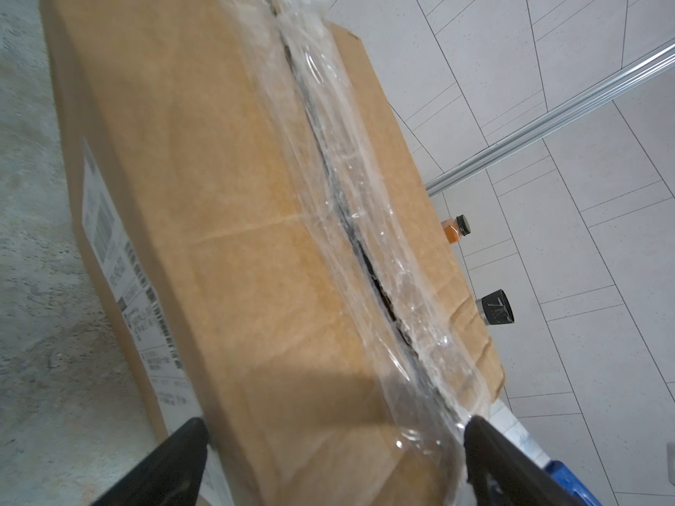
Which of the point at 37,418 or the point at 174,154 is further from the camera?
the point at 37,418

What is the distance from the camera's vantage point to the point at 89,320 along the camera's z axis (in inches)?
6.51

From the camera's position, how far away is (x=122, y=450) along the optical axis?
6.03 inches

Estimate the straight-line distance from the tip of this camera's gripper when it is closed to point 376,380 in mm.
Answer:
22

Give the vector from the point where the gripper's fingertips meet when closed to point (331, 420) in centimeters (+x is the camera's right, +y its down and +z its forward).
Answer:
(0.0, -0.7, -0.4)

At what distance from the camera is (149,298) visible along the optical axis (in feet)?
0.299

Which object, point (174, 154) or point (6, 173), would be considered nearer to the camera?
point (174, 154)

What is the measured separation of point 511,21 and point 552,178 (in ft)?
1.130

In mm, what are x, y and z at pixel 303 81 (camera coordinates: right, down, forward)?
(-13, -62, 113)

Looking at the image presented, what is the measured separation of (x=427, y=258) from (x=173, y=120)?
0.112 m

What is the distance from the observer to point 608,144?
63.4 centimetres

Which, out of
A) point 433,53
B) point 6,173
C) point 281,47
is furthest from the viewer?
point 433,53

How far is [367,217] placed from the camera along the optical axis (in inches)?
4.51

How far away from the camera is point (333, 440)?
8.5 cm

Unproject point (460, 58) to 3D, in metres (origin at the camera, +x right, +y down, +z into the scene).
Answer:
(0.233, -0.343, 0.558)

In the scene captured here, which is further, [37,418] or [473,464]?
[37,418]

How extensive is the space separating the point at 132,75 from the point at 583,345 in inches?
31.11

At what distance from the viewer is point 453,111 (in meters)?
0.663

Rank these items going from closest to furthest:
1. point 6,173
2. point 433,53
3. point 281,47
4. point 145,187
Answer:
1. point 145,187
2. point 281,47
3. point 6,173
4. point 433,53

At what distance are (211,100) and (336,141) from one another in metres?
0.047

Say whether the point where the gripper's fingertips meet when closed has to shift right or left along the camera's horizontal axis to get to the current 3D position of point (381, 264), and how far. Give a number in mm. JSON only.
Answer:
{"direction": "right", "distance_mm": 19}

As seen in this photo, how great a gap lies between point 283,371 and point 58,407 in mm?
149

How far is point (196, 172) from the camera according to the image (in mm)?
83

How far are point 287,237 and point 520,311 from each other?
74.2 centimetres

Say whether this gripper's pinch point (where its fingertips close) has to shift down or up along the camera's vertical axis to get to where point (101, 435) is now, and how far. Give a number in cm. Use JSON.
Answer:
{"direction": "down", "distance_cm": 3.8}

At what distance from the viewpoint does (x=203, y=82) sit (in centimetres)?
8.8

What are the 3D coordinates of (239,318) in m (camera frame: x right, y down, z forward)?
(-0.028, 0.018, 0.081)
